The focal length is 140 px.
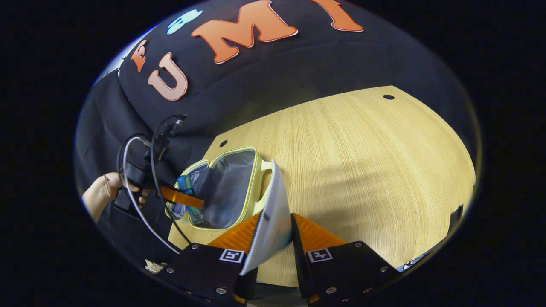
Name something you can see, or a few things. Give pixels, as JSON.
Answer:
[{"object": "zippered pouch", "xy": [273, 212]}]

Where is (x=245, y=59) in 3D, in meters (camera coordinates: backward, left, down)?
(-0.396, 0.112, -0.435)

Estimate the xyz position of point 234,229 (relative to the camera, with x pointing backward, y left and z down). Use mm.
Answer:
(-105, 35, 73)

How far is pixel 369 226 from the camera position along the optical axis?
0.612 ft

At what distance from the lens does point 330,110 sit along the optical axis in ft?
1.612

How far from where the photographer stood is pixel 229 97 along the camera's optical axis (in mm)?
564

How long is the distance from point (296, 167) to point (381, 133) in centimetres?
29.6

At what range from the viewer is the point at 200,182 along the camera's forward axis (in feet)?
1.367

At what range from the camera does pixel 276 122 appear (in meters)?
0.607

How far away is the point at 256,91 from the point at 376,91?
0.579 metres

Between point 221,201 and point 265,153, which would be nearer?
point 221,201

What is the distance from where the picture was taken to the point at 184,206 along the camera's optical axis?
41.7cm

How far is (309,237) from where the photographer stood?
9.0 cm

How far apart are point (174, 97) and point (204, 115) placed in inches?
8.77

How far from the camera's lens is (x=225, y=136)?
77.1 centimetres

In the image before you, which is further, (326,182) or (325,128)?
(325,128)

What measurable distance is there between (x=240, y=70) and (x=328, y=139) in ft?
1.505

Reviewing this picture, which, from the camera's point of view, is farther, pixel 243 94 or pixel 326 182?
pixel 243 94
